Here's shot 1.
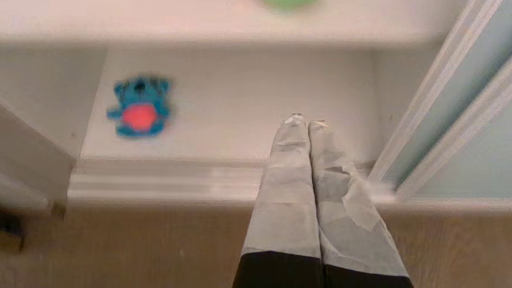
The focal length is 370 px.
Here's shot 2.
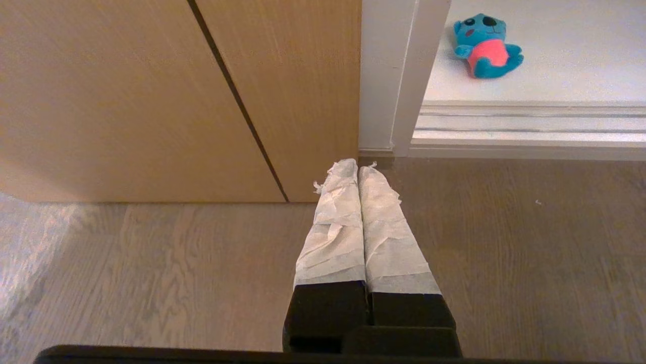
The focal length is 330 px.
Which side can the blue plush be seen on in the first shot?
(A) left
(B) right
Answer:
A
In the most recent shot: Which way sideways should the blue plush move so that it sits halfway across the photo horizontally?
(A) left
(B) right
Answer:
A
